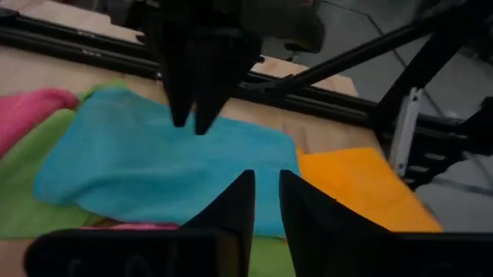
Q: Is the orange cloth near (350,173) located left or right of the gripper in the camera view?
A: right
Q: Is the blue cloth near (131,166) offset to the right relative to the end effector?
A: no
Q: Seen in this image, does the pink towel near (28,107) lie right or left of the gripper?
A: left
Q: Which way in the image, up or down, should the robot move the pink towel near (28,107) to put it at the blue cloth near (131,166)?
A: down
